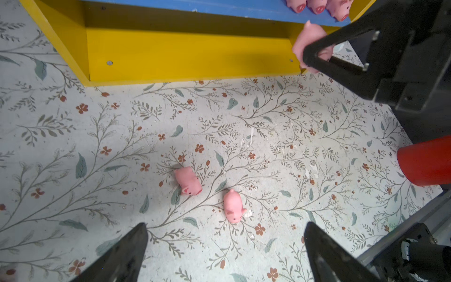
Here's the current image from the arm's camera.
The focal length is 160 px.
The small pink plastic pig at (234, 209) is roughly 30 millimetres across.
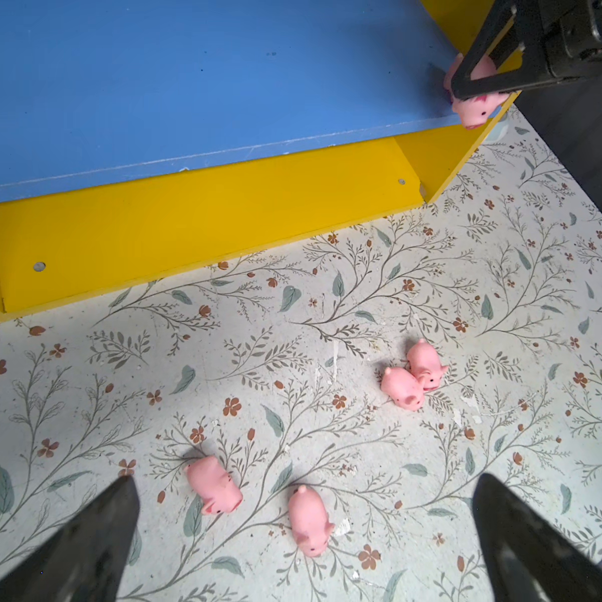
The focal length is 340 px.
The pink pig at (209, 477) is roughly 27 millimetres across.
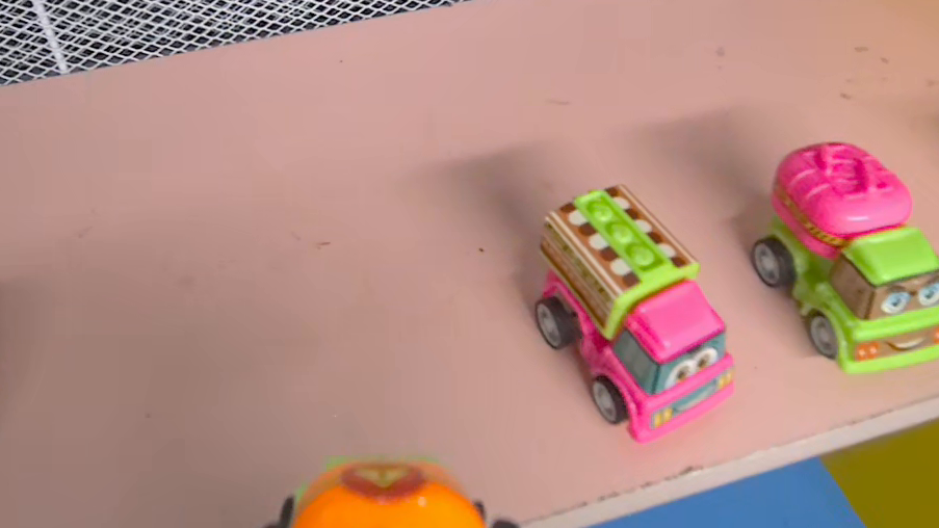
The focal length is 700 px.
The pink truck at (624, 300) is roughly 34 millimetres across.
